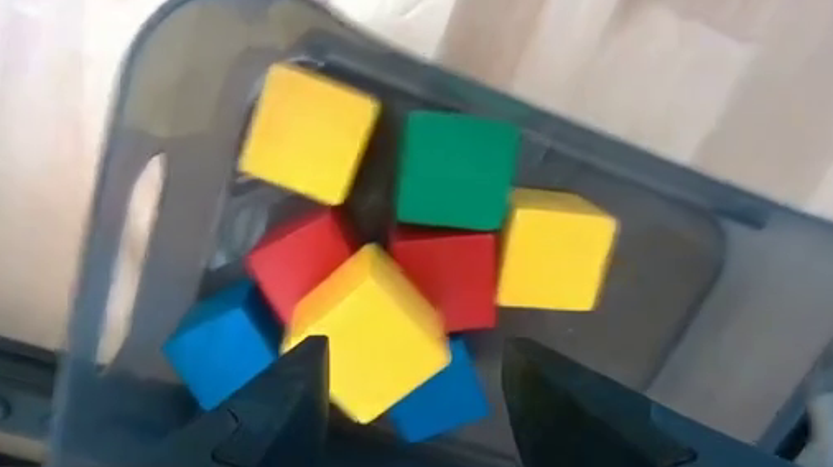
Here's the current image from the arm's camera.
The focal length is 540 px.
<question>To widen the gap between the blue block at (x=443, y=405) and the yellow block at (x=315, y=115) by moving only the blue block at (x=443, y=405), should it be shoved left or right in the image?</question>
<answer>Right</answer>
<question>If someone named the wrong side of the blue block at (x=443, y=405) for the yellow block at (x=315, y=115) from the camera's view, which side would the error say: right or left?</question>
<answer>Right</answer>
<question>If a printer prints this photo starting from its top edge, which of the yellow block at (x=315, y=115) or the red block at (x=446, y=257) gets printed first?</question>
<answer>The yellow block</answer>
